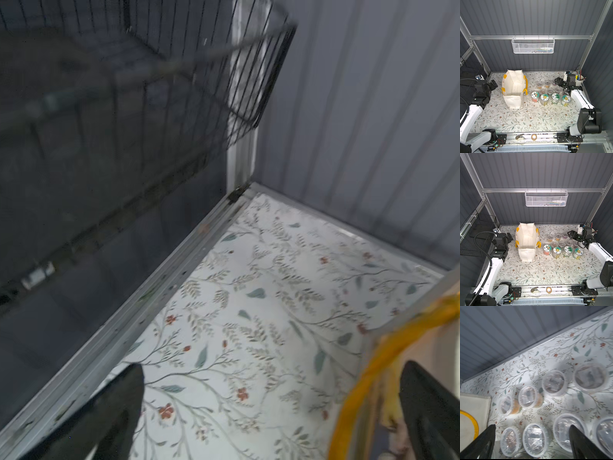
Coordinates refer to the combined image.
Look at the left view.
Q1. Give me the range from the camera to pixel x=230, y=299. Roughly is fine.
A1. approximately 41 centimeters

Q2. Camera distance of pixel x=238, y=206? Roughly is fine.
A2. approximately 56 centimeters

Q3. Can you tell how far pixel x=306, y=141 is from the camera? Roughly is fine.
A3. approximately 49 centimeters

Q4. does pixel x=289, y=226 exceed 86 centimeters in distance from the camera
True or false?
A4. false

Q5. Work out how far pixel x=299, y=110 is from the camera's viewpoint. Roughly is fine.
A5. approximately 46 centimeters

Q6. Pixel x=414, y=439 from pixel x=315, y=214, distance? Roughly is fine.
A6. approximately 49 centimeters

